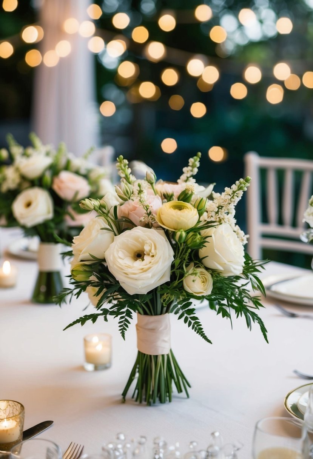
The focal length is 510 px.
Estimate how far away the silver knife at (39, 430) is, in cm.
79.8
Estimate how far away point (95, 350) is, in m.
1.01
